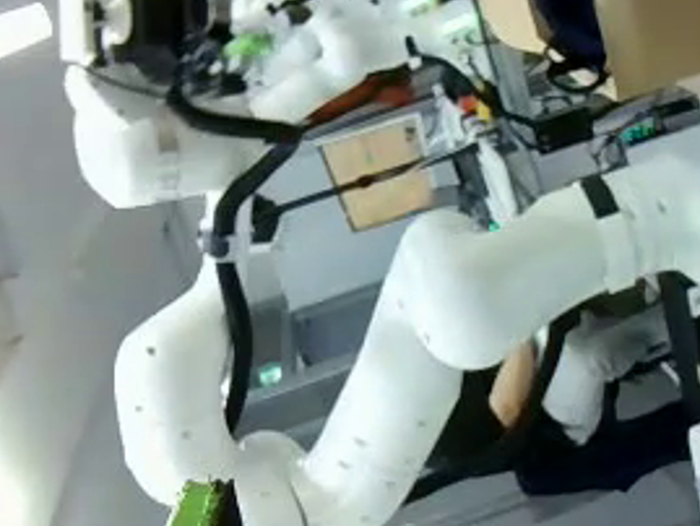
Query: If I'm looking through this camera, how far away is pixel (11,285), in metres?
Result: roughly 3.56 metres
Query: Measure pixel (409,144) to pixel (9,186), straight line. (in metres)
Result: roughly 1.75 metres
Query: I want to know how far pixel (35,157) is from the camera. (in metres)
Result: roughly 4.30 metres
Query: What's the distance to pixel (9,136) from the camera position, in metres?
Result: roughly 4.07 metres
